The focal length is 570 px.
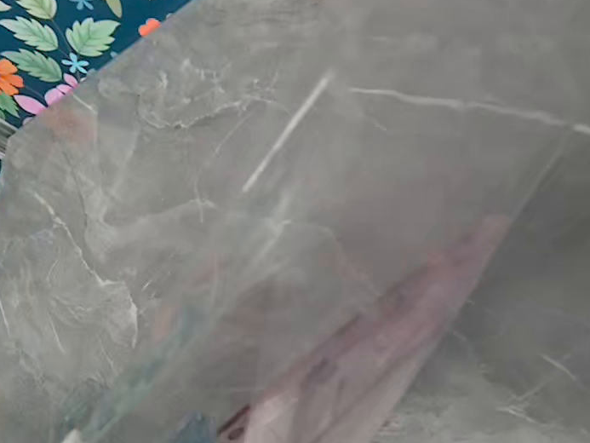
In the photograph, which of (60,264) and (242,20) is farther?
(60,264)

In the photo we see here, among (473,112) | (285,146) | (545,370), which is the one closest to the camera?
(545,370)

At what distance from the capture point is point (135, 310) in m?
0.474

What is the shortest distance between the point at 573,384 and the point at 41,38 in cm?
67.6

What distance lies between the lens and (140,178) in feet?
1.808

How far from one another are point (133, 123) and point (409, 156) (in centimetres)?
33.4

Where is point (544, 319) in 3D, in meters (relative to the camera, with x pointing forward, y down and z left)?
(0.288, 0.045, -0.110)

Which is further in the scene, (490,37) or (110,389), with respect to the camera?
(110,389)

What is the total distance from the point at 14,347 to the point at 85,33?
14.22 inches

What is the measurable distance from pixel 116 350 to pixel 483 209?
306mm

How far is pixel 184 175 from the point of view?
0.507m

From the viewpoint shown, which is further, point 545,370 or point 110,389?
point 110,389

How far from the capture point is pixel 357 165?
1.281ft

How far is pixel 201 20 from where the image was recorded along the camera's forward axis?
1.917 ft

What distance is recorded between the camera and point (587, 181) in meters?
0.305

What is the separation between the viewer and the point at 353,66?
1.403 ft

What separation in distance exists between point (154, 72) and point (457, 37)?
33.0 cm

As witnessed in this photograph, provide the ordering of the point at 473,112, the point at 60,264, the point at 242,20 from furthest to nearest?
the point at 60,264 → the point at 242,20 → the point at 473,112

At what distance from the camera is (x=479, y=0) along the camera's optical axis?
387 millimetres

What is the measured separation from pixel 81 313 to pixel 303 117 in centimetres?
27.4

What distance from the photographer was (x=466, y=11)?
1.274ft

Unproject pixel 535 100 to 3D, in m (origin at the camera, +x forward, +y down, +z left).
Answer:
(0.338, -0.054, -0.117)

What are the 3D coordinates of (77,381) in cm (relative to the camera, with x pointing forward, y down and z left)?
(48.8, 13.7, 20.0)
